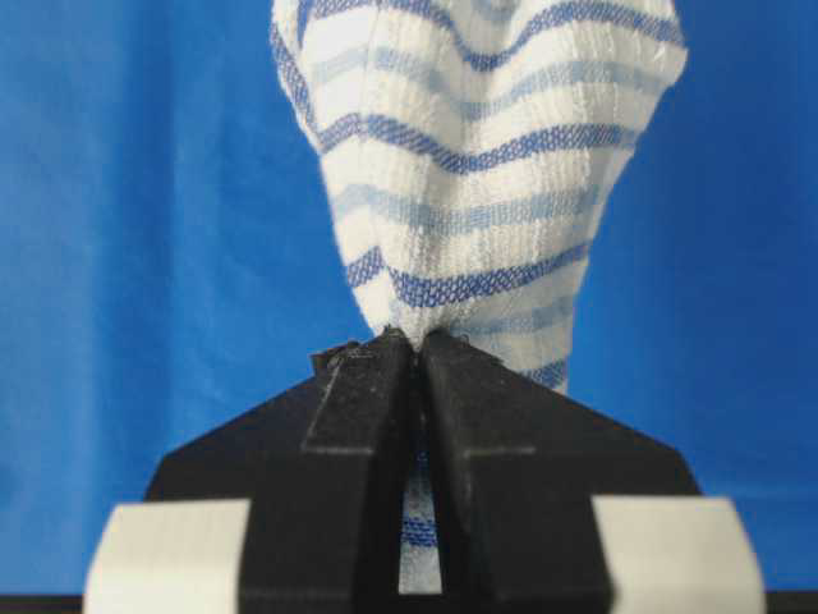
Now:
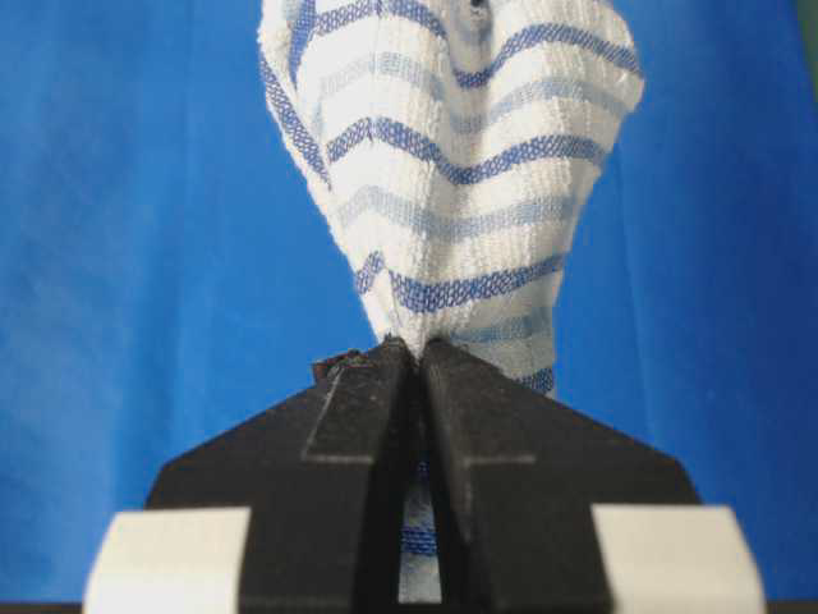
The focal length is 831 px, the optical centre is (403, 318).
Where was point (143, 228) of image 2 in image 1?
[133, 46]
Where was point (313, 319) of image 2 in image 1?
hidden
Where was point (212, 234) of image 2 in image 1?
[232, 54]
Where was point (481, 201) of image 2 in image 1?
moved
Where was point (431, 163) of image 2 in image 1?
moved
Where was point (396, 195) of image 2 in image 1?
moved
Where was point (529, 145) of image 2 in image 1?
moved
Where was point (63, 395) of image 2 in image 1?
[29, 291]
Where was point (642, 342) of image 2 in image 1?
out of view
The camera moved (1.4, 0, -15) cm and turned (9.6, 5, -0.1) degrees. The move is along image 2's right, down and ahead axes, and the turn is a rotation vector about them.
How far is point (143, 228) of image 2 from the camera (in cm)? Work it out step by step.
Same point in image 1: (133, 46)
Lens distortion: small
Without the rotation = (133, 46) rotated by (-9.6, -5, 0.1) degrees = (63, 187)
Parallax in x = 63 - 143 = -80 px
Pixels from centre = 63 - 403 = -340 px
Depth = (focal length * move right - pixels from centre * move ahead) / parallax = (831 * 1.4 - (-340) * (-15)) / (-80) = (1163.4 - 5100) / (-80) = -3936.6 / (-80) = 49.2 cm
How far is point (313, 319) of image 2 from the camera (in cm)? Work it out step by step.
Same point in image 1: hidden, so can't triangulate
Depth by eye ≈ 48.0 cm
